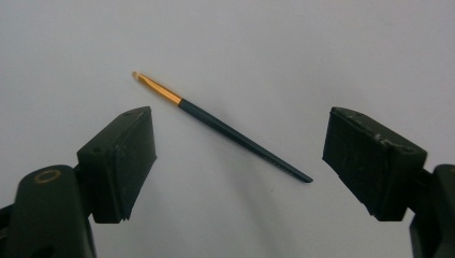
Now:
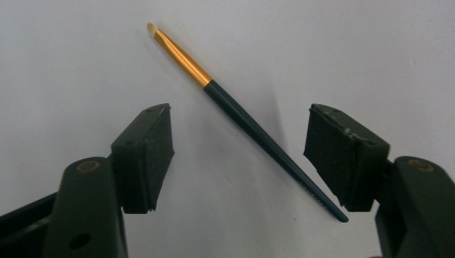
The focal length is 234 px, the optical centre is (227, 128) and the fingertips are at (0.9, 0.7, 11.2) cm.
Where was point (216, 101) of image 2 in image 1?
[189, 113]
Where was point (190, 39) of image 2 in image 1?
[163, 76]
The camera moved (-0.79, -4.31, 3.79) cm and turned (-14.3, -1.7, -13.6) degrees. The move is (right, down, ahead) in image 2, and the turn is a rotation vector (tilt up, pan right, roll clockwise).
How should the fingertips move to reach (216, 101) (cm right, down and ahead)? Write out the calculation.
Same point in image 1: (189, 113)
Lens distortion: small
Corrected for the turn = (189, 113) rotated by (14.3, 1.7, 13.6) degrees = (206, 45)
Disparity in y = 45 - 101 = -56 px
Pixels from centre = 45 - 128 = -83 px
Depth = (focal length × move down - pixels from centre × move ahead) / disparity = (234 × (-4.31) - (-83) × 3.79) / (-56) = (-1008.54 - (-314.57)) / (-56) = -693.97 / (-56) = 12.4 cm
Right of the camera = (x - centre x) × depth / focal length = (216 - 227) × 12.4 / 234 = -0.6 cm
Down from the camera = (y - centre y) × depth / focal length = (101 - 128) × 12.4 / 234 = -1.4 cm
From the fingertips = (right, down, depth) - fingertips = (-0.6, -1.4, 12.4) - (0.9, 0.7, 11.2) = (-1.5, -2.1, 1.2) cm
Is that point where the fingertips would close? no
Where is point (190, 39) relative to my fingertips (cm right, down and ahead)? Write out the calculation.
Same point in image 1: (163, 76)
Lens distortion: small
Corrected for the turn = (163, 76) rotated by (14.3, 1.7, 13.6) degrees = (187, -4)
Disparity in y = -4 - 39 = -43 px
Pixels from centre = -4 - 128 = -132 px
Depth = (focal length × move down - pixels from centre × move ahead) / disparity = (234 × (-4.31) - (-132) × 3.79) / (-43) = (-1008.54 - (-500.28)) / (-43) = -508.26 / (-43) = 11.8 cm
Right of the camera = (x - centre x) × depth / focal length = (190 - 227) × 11.8 / 234 = -1.9 cm
Down from the camera = (y - centre y) × depth / focal length = (39 - 128) × 11.8 / 234 = -4.5 cm
From the fingertips = (right, down, depth) - fingertips = (-1.9, -4.5, 11.8) - (0.9, 0.7, 11.2) = (-2.8, -5.2, 0.6) cm
Is that point where the fingertips would close? no
